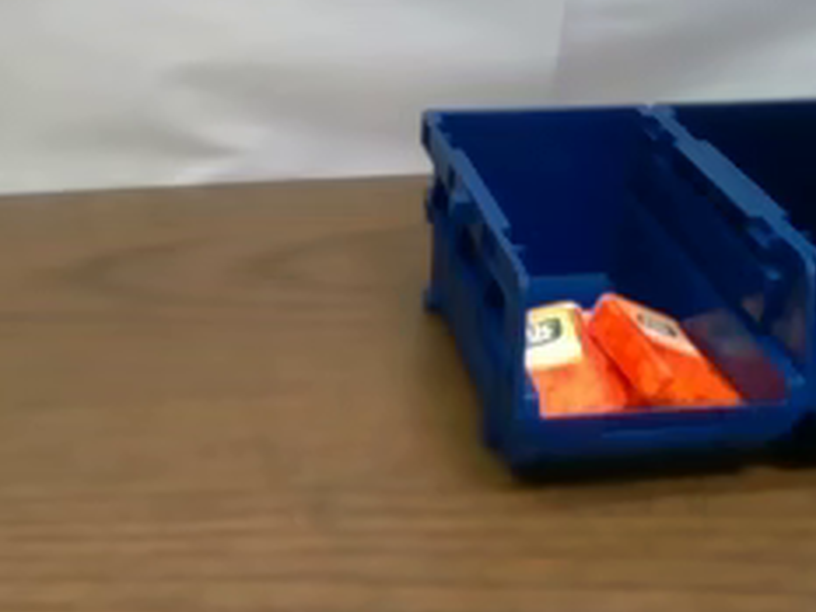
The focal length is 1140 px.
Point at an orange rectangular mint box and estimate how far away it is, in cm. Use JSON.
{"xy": [674, 379], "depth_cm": 38.5}
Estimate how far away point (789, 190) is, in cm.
49.6
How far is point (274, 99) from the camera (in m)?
0.581
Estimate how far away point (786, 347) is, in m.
0.368
